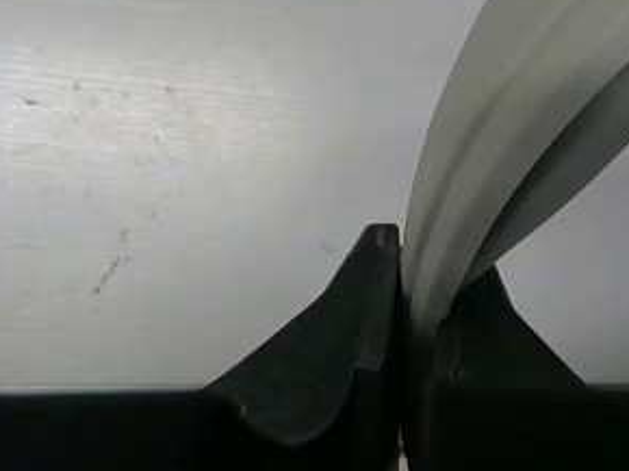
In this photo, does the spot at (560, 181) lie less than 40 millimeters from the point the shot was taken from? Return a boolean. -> False
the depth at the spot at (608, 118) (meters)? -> Somewhere near 0.096 meters.
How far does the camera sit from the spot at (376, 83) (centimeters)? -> Its depth is about 52.8 centimeters.
